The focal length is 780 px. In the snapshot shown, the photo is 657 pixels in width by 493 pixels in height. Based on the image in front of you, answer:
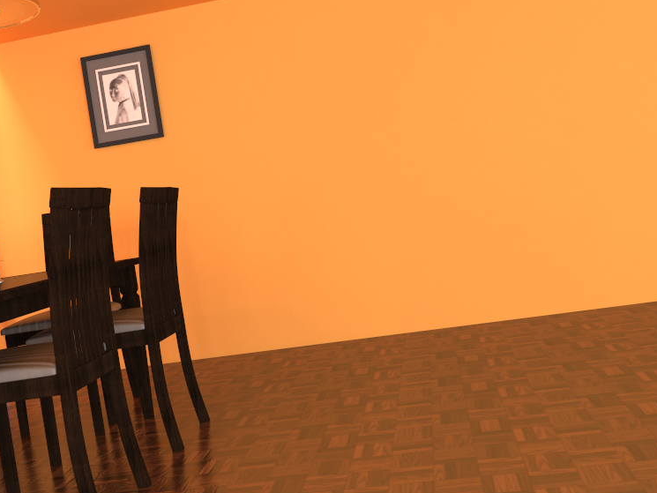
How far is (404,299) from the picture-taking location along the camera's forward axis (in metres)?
3.72

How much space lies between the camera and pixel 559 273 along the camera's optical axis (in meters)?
3.62

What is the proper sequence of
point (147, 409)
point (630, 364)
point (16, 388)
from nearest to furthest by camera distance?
point (16, 388) < point (630, 364) < point (147, 409)

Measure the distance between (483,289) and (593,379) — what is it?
4.00ft

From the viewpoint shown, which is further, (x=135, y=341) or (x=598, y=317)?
(x=598, y=317)

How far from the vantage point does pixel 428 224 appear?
3.68 m

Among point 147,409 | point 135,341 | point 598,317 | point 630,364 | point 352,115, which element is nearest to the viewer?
point 135,341

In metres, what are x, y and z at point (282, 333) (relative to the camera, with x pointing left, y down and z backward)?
(0.22, 0.42, -3.80)

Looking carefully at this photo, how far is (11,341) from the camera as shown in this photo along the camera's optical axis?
2.80m

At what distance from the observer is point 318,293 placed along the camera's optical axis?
376 centimetres

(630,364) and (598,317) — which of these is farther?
(598,317)

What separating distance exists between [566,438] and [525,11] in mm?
2223

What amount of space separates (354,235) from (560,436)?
6.08 ft

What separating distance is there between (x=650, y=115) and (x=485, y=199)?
811 millimetres

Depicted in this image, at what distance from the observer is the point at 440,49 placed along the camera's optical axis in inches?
142

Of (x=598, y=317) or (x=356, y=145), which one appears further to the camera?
(x=356, y=145)

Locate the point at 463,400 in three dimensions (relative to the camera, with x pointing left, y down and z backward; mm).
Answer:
(-414, 474, -2449)

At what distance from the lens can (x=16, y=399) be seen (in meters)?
1.80

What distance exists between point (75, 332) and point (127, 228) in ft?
6.71

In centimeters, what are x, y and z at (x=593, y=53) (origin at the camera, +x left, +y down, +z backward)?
(-119, -87, -353)

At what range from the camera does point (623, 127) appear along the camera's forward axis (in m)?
3.54

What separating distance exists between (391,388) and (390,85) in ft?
5.06

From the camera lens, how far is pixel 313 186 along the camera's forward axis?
12.2 ft
